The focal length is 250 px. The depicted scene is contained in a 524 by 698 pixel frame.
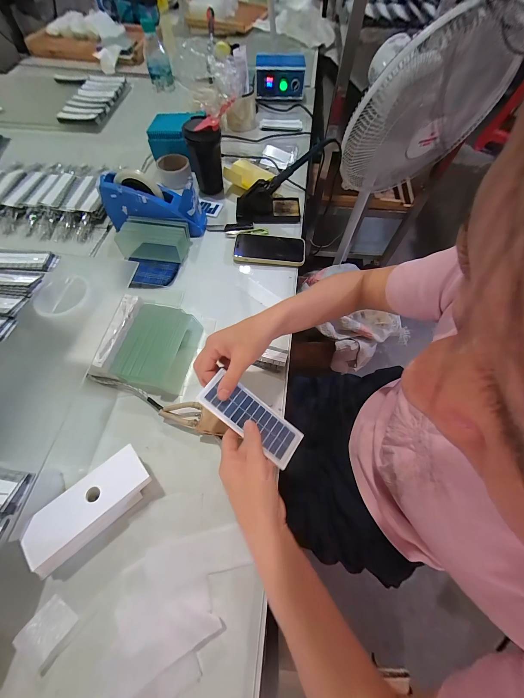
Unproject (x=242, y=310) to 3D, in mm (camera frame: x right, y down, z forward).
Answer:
(-41, -79, 511)

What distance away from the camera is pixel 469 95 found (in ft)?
2.00

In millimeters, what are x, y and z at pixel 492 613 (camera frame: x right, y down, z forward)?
(171, 196, 183)

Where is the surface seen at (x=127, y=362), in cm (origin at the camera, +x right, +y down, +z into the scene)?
(-21.8, 2.3, 39.9)

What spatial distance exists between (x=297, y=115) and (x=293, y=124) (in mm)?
50

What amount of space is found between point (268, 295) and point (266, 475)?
0.36 metres

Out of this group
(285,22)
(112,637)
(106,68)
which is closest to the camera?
(112,637)

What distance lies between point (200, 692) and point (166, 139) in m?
1.04

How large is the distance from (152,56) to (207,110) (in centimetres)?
16.7

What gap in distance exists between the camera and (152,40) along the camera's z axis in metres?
0.61

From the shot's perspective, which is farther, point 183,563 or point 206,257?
point 206,257

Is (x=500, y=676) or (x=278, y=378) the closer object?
(x=500, y=676)

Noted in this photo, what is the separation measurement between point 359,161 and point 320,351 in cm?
64.3

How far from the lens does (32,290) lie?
408 mm

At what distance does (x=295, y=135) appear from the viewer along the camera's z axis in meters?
0.84

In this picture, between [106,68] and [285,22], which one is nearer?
[106,68]

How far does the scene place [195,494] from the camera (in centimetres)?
36.0

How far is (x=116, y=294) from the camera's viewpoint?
1.454 feet

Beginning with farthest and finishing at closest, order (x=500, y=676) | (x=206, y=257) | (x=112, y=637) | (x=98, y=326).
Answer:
(x=206, y=257) > (x=98, y=326) > (x=112, y=637) > (x=500, y=676)

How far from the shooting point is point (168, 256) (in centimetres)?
55.5

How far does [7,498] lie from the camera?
272 mm

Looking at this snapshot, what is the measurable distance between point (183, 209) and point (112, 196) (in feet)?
0.48

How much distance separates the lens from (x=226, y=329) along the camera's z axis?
331 millimetres
